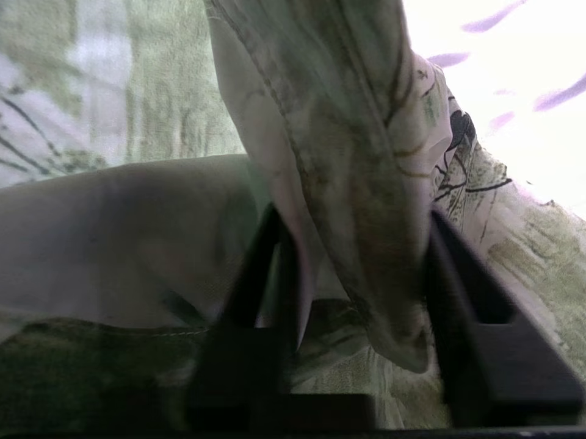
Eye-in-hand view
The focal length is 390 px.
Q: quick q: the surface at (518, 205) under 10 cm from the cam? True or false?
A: False
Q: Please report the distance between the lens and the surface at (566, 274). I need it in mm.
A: Depth: 174 mm.
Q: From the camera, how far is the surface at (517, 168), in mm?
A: About 195 mm from the camera.
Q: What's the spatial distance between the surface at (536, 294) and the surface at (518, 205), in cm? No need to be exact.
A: Close to 4 cm.
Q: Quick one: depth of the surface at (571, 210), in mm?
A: Close to 181 mm.
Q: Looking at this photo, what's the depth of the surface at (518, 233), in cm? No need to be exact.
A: Roughly 18 cm.
